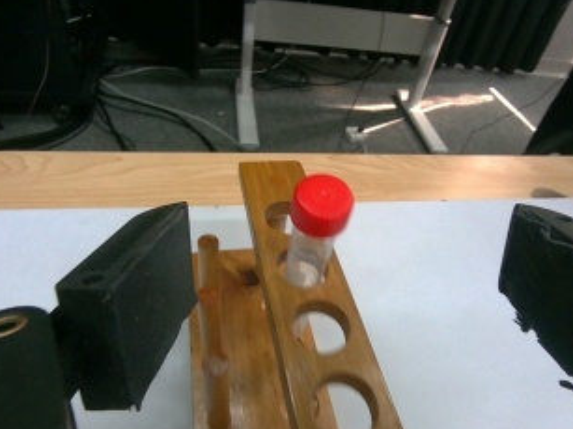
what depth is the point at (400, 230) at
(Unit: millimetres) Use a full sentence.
The camera is separated from the point at (400, 230) by 323 millimetres.

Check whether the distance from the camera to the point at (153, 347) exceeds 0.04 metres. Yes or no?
Yes

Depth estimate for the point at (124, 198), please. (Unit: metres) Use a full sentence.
From the viewpoint of this photo, the point at (124, 198) is 0.340 metres away.

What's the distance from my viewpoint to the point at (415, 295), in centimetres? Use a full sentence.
The point at (415, 295) sits 27.7 centimetres from the camera.

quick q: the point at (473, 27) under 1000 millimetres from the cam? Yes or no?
No

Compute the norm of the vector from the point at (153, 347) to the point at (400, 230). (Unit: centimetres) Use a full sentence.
The 3D distance between the point at (153, 347) and the point at (400, 230) comes to 27.1 centimetres.

